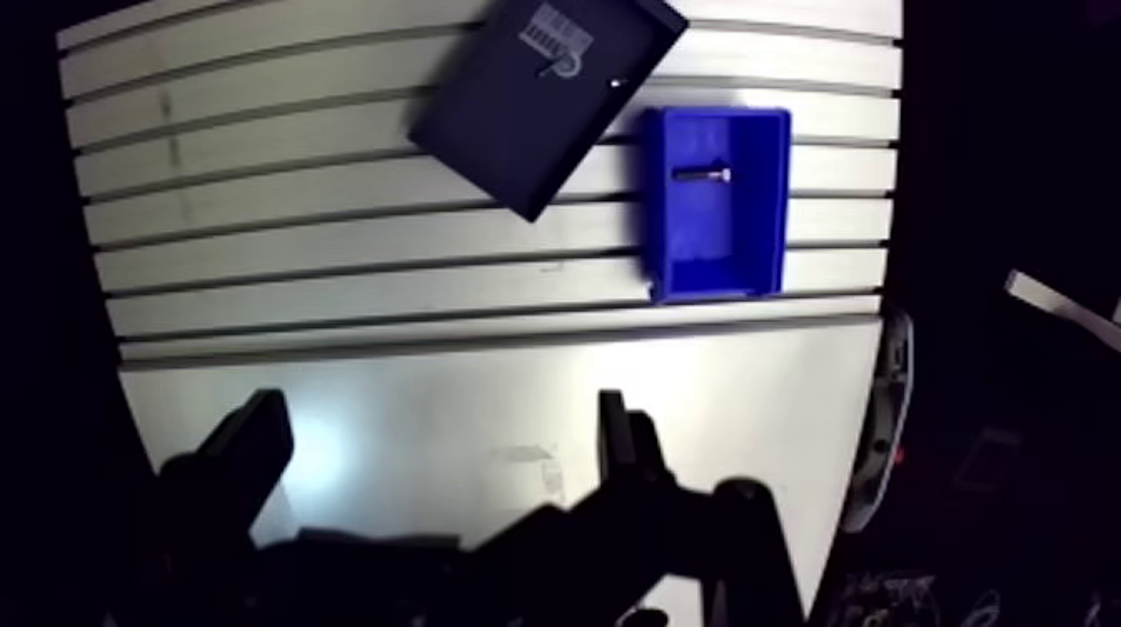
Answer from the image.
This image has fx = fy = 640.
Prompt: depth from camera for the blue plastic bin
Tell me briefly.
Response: Roughly 55.7 centimeters.

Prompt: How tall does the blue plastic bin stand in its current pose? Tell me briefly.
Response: Its top is 7.4 centimeters up.

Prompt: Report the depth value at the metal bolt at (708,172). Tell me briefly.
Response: 52.7 centimeters.

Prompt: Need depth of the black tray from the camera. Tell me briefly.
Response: 48.9 centimeters from the camera.

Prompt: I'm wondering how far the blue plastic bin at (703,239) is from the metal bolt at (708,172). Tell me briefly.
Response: It's about 6.2 centimeters.

